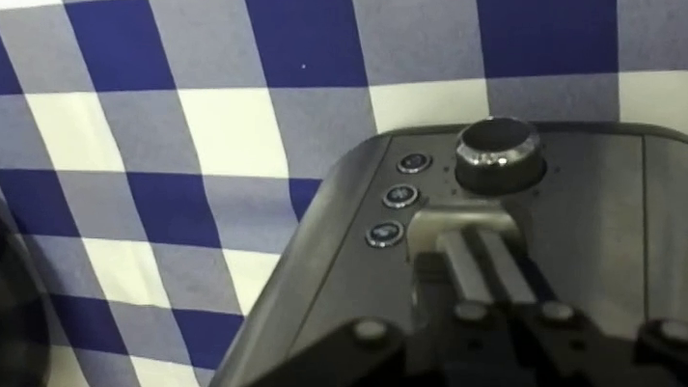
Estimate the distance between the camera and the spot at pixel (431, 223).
0.176 meters.
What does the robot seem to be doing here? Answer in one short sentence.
It seems to be reaching for the controls on a metallic appliance that looks like a toaster.
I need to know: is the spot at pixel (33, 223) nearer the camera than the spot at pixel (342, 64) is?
Nope.
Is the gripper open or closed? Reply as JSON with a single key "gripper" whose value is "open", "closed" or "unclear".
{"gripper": "closed"}
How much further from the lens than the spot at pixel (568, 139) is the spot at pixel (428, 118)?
0.046 meters.
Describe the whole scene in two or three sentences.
A grey metallic appliance with a round knob and three small round buttons sits on a blue and white checkered cloth. Dark gripper parts reach in from the bottom of the view, in front of the appliance. Part of another dark object shows at the left edge.
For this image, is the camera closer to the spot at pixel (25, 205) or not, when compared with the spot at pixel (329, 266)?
Nope.
